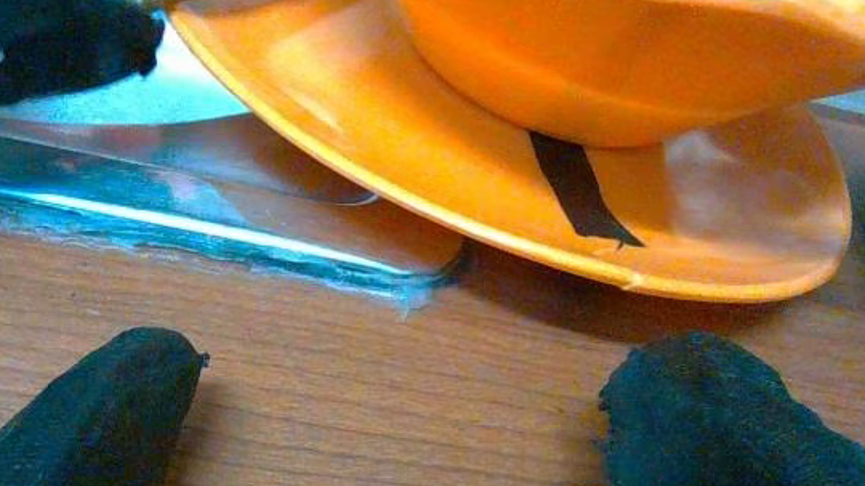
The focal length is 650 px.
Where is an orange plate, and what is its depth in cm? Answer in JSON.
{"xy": [734, 207], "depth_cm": 17.2}
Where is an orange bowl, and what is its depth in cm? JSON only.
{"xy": [614, 31], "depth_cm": 12.2}
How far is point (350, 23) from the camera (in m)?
0.197
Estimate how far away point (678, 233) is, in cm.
15.8
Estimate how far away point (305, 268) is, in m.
0.136
